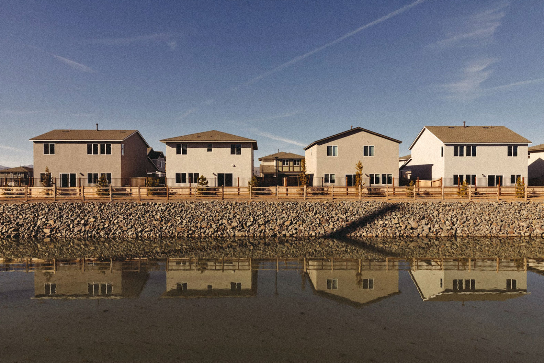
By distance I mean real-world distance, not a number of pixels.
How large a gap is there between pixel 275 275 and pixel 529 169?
46.2 m

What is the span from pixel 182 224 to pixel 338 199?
1324 cm

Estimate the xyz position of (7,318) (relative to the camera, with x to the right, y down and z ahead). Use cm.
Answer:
(-798, 413, 833)

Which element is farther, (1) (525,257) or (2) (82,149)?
(2) (82,149)

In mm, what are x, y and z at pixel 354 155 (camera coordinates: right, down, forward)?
(9640, -3035, 32136)

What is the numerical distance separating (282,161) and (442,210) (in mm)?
25670

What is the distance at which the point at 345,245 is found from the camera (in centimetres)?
1809

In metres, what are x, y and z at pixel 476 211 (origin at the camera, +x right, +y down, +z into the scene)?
(16.46, 2.43, 22.09)

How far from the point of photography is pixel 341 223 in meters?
21.6

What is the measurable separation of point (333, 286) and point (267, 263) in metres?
4.20

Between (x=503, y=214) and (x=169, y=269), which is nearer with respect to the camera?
(x=169, y=269)

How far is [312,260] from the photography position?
14.7 meters

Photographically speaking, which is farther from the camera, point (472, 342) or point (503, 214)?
point (503, 214)

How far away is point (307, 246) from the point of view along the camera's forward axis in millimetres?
17925

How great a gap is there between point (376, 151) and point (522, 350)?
2730cm

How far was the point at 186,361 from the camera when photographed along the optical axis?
618 cm

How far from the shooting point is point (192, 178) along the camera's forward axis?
31.4 m

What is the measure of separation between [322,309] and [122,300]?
22.6 feet

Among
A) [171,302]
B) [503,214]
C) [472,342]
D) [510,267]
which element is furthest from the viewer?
[503,214]

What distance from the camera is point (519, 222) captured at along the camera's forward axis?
69.9ft

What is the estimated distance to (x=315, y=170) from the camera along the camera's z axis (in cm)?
3277

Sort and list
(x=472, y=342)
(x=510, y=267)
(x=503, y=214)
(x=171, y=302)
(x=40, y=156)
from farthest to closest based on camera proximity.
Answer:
1. (x=40, y=156)
2. (x=503, y=214)
3. (x=510, y=267)
4. (x=171, y=302)
5. (x=472, y=342)

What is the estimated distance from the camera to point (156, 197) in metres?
24.5
